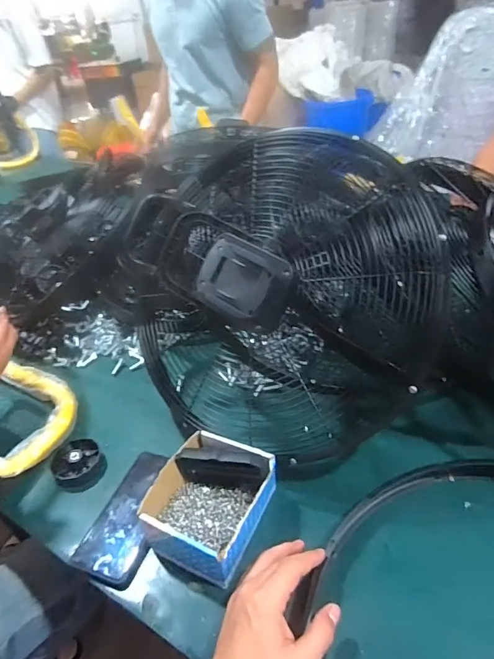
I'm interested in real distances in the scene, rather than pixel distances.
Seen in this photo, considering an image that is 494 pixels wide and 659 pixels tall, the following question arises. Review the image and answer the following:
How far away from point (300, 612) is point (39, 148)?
93.73 inches

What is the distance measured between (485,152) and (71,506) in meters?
1.381

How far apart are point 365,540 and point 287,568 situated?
0.119 m

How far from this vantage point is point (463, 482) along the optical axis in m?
0.529

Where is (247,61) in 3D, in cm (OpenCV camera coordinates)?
(0.1, -93.0, 143.8)

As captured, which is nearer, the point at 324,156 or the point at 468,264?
the point at 468,264

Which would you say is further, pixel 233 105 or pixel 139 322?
pixel 233 105

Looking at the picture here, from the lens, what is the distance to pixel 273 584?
0.381m

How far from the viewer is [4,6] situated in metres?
1.831

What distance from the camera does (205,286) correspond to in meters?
0.507

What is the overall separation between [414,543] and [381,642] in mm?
104

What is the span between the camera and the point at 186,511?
0.490 m

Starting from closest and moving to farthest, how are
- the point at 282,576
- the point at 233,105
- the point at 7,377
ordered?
the point at 282,576 < the point at 7,377 < the point at 233,105

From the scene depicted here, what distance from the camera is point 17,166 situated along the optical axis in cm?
200.3

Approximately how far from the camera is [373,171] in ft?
1.876

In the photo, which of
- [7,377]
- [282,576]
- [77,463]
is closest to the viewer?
[282,576]

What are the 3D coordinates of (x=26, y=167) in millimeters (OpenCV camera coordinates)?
(-1109, -815, 2085)

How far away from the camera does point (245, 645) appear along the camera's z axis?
350 mm

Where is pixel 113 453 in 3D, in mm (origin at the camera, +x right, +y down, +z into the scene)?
(-196, 182, 609)

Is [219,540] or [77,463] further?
[77,463]

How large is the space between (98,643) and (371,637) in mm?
913

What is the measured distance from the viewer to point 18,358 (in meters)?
0.796

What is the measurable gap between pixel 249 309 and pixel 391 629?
1.142 feet
